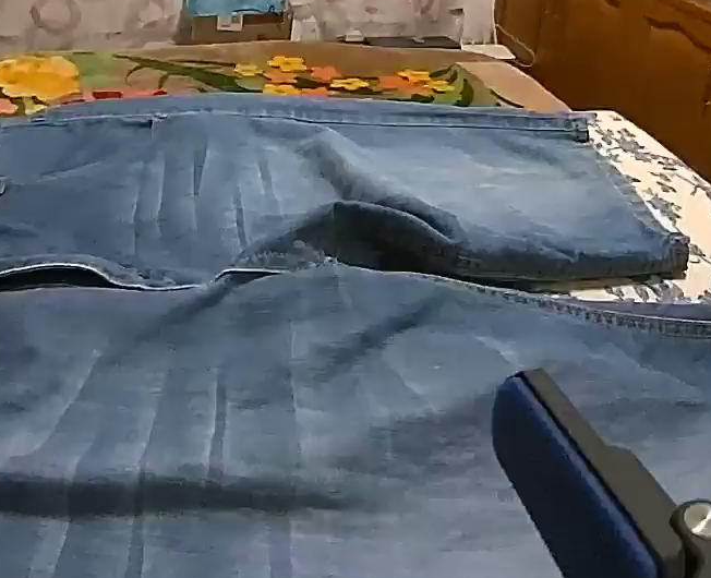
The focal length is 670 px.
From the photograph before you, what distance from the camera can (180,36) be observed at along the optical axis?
202.7 cm

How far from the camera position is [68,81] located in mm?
1247

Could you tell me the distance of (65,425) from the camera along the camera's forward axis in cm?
25.6

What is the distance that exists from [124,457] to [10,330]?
9.2 centimetres

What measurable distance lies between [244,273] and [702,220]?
15.13 inches

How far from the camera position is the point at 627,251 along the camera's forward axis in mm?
417

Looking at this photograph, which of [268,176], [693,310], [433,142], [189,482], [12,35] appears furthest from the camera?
[12,35]

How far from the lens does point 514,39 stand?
7.660 ft

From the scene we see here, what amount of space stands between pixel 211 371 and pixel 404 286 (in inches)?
4.13

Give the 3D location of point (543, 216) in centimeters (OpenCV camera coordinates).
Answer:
(13.7, -4.8, 47.2)

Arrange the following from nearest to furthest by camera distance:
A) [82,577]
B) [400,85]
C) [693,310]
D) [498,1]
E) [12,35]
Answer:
[82,577] → [693,310] → [400,85] → [12,35] → [498,1]

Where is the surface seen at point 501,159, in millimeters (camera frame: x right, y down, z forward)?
(121, -101, 535)

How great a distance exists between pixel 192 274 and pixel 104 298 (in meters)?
0.07

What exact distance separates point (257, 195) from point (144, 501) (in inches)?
9.61

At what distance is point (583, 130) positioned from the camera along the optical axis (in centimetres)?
57.8

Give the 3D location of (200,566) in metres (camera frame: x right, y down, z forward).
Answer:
(-0.051, 0.102, 0.225)

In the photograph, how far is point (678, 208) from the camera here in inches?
20.00

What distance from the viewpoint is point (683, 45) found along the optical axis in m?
1.54

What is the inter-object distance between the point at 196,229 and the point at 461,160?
9.16 inches

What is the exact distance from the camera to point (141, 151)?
1.535 feet

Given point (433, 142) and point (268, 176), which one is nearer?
point (268, 176)

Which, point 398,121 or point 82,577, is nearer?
point 82,577

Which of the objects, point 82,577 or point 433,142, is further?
point 433,142
